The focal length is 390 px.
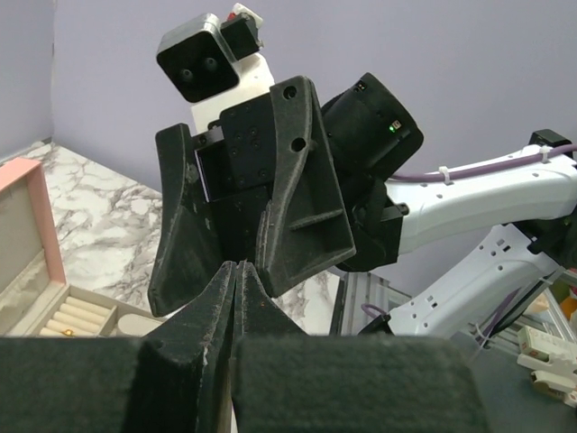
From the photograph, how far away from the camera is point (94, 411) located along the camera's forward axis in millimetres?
29

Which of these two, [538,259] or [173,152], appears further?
[538,259]

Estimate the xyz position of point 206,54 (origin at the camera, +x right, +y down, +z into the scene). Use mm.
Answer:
(-50, -97, 232)

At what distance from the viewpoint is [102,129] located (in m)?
0.834

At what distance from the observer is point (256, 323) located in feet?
0.282

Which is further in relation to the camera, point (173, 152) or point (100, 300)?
point (100, 300)

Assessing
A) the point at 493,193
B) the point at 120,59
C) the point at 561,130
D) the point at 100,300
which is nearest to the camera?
the point at 493,193

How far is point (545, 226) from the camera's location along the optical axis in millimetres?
409

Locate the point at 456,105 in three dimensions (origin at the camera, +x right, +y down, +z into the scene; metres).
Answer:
(0.278, -0.185, 0.673)

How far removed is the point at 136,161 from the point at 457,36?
66.2cm

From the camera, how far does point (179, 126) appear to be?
0.232 meters

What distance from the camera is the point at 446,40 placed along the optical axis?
0.631m

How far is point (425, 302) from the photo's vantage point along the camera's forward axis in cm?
49.9

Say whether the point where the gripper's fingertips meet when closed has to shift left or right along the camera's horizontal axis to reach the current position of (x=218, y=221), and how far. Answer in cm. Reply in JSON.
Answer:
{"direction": "left", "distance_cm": 2.4}

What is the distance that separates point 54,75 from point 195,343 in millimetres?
927

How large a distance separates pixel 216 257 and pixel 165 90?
0.632 m

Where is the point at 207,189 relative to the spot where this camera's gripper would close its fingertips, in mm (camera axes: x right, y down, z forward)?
(-31, -37, 93)

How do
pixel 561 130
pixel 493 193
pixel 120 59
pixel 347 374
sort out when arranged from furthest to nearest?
pixel 120 59, pixel 561 130, pixel 493 193, pixel 347 374

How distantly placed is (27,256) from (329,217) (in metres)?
0.376

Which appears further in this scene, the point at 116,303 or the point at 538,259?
the point at 116,303

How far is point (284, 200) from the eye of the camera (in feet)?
0.577

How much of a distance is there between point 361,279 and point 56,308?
23.54 inches

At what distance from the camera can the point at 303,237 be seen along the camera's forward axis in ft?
0.631

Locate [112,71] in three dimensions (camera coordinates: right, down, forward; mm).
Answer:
(-359, -294, 765)

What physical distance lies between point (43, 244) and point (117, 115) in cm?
45.8

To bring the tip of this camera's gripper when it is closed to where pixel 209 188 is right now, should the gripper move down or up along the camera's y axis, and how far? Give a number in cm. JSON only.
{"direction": "up", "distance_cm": 3.9}

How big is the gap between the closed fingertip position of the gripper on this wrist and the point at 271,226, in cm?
2.7
